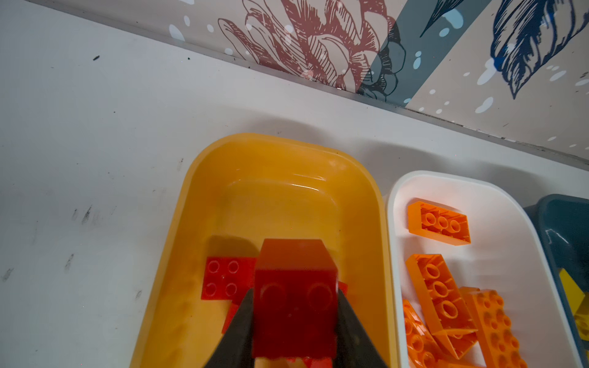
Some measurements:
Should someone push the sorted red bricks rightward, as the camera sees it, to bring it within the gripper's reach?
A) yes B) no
A) yes
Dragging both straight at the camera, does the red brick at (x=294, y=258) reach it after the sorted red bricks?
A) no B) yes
A) no
